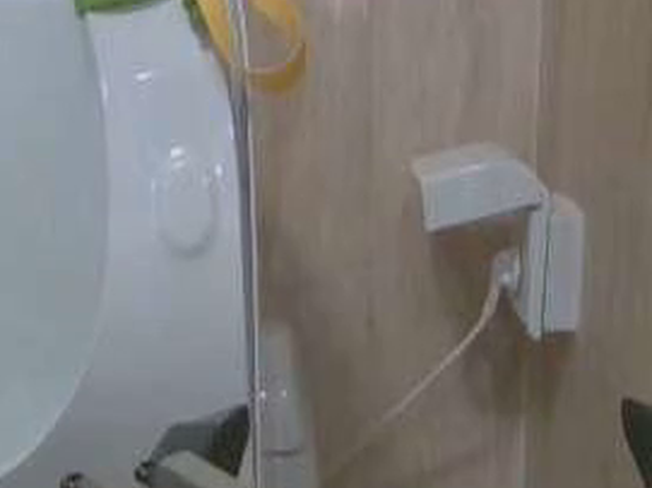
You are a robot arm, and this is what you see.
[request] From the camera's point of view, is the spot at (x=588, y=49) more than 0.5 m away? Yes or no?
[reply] yes
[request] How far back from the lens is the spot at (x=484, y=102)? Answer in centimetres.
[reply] 81.8
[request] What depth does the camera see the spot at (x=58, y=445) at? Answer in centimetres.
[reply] 45.5
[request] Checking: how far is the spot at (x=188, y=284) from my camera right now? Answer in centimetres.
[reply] 45.1
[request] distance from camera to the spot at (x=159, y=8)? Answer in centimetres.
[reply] 48.9
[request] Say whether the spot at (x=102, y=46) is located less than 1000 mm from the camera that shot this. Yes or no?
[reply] yes
